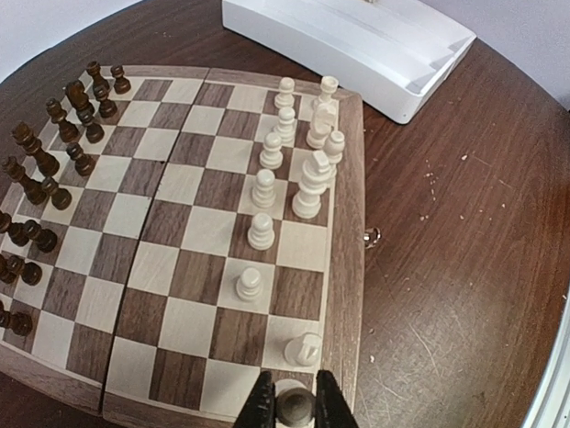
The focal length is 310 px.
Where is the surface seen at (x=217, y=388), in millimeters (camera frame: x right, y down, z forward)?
(-37, 94, 147)

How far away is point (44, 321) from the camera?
0.15m

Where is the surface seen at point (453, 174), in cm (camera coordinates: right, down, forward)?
(16.3, -3.9, 26.8)

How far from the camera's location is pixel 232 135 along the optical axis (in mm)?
226

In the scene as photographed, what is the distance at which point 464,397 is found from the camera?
0.567ft

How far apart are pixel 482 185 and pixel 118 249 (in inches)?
12.62

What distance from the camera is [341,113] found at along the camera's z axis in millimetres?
251

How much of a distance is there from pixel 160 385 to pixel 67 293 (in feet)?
0.28

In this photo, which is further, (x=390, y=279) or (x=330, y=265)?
(x=390, y=279)

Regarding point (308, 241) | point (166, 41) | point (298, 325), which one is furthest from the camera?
point (166, 41)

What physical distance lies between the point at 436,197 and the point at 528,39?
499mm

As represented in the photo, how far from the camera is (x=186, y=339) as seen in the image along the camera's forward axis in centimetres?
15.7

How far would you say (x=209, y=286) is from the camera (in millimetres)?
173

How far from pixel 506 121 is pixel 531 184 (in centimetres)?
10.1

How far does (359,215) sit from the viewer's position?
20.7 cm

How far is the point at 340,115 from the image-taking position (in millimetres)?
250

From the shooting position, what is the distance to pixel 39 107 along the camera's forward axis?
0.863ft

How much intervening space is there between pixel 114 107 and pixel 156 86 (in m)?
0.04

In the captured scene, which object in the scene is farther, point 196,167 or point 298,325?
point 196,167

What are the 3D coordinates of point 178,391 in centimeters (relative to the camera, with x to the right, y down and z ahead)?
(-5.9, 9.6, 14.3)

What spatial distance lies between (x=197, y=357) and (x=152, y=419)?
46 mm

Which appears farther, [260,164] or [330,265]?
[260,164]

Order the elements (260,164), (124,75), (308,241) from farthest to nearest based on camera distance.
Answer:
(124,75) → (260,164) → (308,241)
